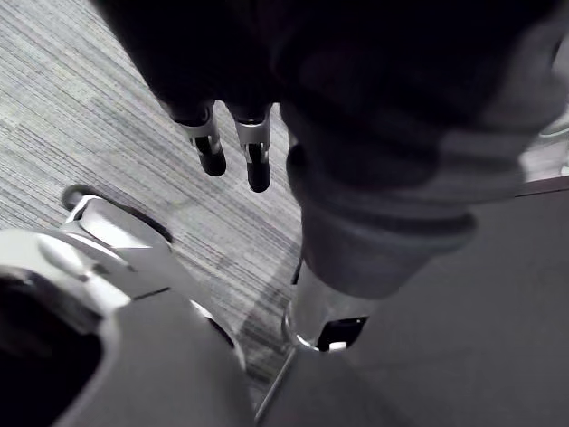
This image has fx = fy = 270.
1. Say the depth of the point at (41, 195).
50cm.
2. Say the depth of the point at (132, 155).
54cm.
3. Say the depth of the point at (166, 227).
56cm.
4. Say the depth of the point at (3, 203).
48cm.
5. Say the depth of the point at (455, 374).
20cm.
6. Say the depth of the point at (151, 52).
7cm.
